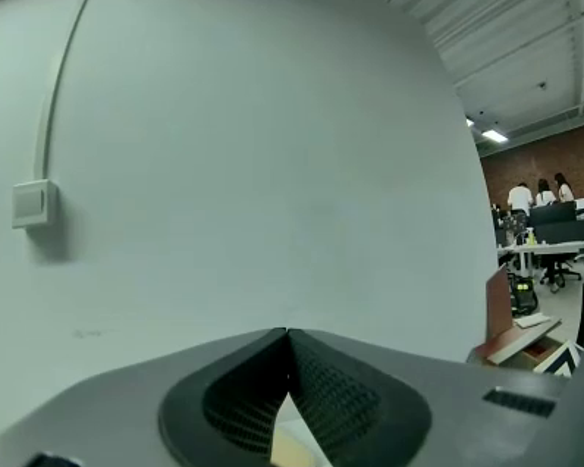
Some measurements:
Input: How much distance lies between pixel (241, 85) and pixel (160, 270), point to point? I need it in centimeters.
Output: It comes to 49.3 centimeters.
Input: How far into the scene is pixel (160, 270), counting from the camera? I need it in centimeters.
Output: Looks like 40.1 centimeters.
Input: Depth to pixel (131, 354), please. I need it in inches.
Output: Estimated at 14.0 inches.
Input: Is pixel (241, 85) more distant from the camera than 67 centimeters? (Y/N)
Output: N
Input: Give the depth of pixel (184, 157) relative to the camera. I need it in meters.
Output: About 0.437 meters from the camera.
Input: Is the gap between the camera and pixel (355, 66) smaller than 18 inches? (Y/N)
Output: N
